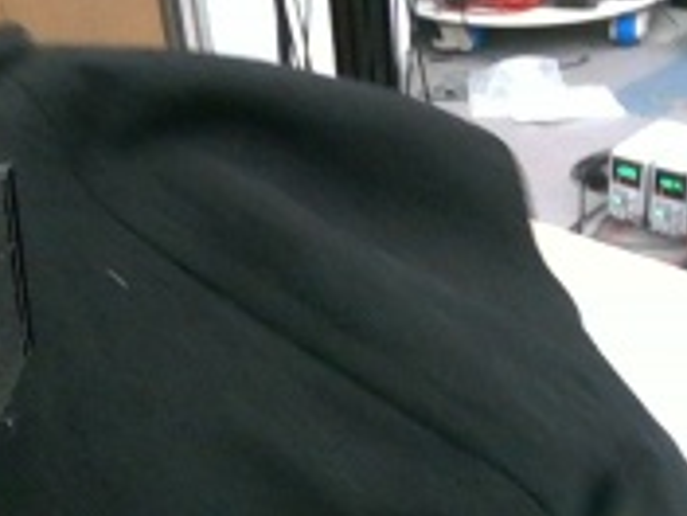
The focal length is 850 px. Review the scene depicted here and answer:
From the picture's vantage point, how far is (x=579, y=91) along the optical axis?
8.289 feet

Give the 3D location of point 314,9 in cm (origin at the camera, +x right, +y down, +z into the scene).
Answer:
(-5.3, -43.5, 145.6)

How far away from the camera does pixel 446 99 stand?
8.418ft

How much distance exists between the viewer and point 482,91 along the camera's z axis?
8.457 ft

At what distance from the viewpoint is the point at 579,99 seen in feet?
8.165

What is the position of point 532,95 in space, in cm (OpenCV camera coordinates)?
(55.3, -48.2, 252.3)

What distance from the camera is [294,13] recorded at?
4.523 ft

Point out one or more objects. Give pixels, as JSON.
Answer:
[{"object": "cap", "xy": [271, 353]}]

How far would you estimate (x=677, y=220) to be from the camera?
5.792ft

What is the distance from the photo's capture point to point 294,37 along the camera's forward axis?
4.349 ft

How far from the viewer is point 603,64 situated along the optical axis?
2697 millimetres
